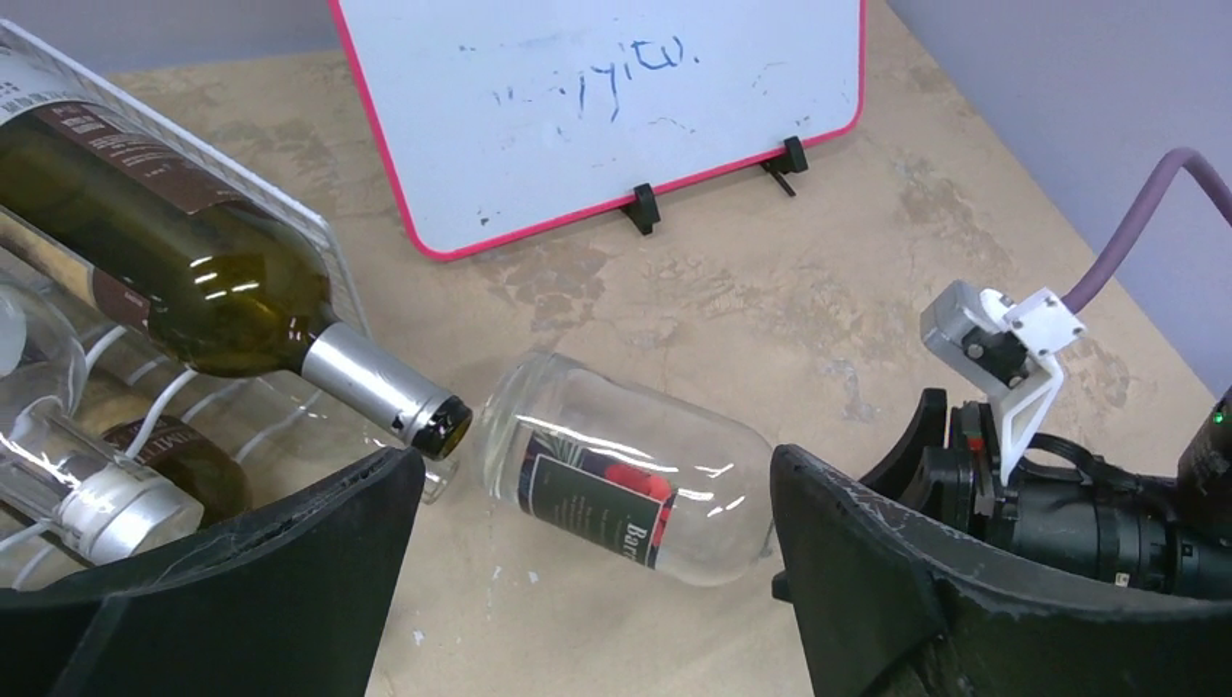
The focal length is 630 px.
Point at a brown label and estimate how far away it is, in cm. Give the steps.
Position in the image: (87, 124)
Edges: (59, 105), (216, 204)
Size in the image = √((216 − 59)² + (204 − 105)²) = 186 px
Real size ≈ 7.7 cm
Distance = focal length × real size ÷ size in the image = 630 × 7.7 ÷ 186 = 26.1 cm
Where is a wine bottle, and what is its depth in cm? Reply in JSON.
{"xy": [177, 453], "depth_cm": 30.6}
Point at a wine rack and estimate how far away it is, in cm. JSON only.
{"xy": [284, 429], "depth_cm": 38.4}
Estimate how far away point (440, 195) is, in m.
0.423
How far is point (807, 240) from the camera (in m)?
0.545
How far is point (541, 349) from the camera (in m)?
0.446
